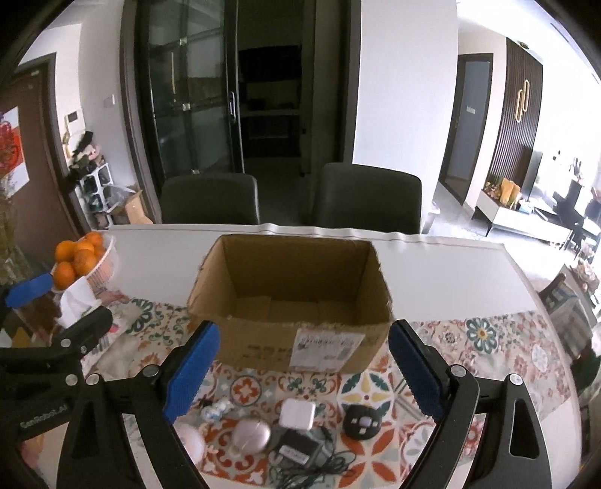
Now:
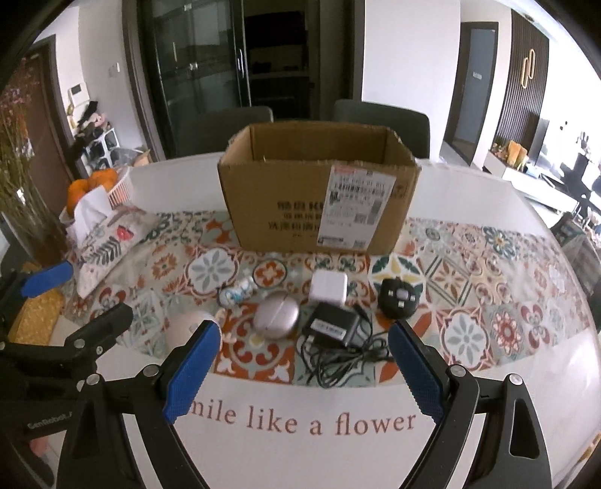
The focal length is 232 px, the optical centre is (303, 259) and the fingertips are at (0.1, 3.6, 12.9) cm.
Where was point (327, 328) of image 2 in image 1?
[293, 453]
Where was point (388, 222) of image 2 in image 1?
[359, 356]
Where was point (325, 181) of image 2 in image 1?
[292, 337]
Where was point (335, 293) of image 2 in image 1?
[302, 423]
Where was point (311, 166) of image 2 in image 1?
[278, 327]
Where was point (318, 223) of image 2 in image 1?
[289, 359]
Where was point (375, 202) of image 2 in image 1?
[343, 349]
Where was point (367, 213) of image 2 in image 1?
[336, 355]
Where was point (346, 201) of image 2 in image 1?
[314, 348]
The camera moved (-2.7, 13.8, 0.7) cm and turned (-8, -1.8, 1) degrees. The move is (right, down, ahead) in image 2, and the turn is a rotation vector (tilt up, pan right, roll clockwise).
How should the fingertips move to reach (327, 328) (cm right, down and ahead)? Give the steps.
In image 1: (293, 453)
Lens distortion: too large to triangulate
Depth by eye ≈ 23.9 cm
Right of the camera ≈ 2.5 cm
Down from the camera ≈ 7.4 cm
From the fingertips = (right, down, depth) − fingertips = (2.5, 7.4, 23.9) − (0.1, 3.6, 12.9) = (2.4, 3.8, 11.0) cm
Between the fingers? no
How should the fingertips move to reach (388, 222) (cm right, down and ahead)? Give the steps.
In image 1: (359, 356)
Lens distortion: too large to triangulate
Depth by eye ≈ 29.0 cm
Right of the camera ≈ 11.3 cm
Down from the camera ≈ -4.8 cm
From the fingertips = (right, down, depth) − fingertips = (11.3, -4.8, 29.0) − (0.1, 3.6, 12.9) = (11.2, -8.4, 16.1) cm
Between the fingers? no
